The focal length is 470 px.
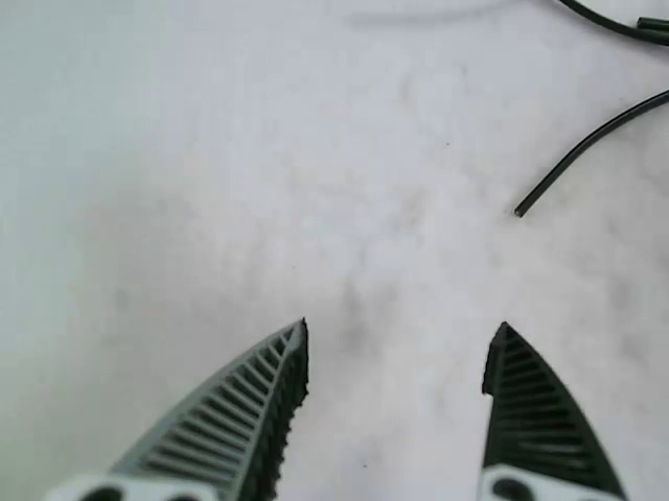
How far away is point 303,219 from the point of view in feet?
0.542

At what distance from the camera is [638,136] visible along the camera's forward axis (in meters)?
0.152

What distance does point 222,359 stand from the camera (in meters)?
0.161

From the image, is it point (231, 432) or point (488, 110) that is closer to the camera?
point (231, 432)

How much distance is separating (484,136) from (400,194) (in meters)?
0.034

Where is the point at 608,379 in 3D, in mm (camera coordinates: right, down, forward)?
(85, 40, 143)

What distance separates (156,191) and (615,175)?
156 millimetres

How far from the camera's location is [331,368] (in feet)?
0.509

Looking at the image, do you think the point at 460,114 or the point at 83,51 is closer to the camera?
the point at 460,114

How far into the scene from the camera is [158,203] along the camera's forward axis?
0.175 m

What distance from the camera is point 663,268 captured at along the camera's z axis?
0.145 m

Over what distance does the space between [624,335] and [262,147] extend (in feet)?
0.432

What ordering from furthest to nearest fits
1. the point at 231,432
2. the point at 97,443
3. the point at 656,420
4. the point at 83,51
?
1. the point at 83,51
2. the point at 97,443
3. the point at 656,420
4. the point at 231,432

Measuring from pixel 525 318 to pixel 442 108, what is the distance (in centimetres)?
7.5

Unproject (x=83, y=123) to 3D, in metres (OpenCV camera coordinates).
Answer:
(-0.093, -0.047, 0.185)

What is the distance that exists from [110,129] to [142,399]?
10.1 centimetres

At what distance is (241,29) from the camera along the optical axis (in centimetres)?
18.0

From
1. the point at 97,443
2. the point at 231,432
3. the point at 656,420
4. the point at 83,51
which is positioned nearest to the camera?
the point at 231,432

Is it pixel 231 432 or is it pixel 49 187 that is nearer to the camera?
pixel 231 432

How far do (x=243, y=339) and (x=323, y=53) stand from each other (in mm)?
106

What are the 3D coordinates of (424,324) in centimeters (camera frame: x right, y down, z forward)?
(3.3, 2.6, 15.3)

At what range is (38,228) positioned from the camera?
0.595 feet

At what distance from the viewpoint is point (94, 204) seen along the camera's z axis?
179 mm
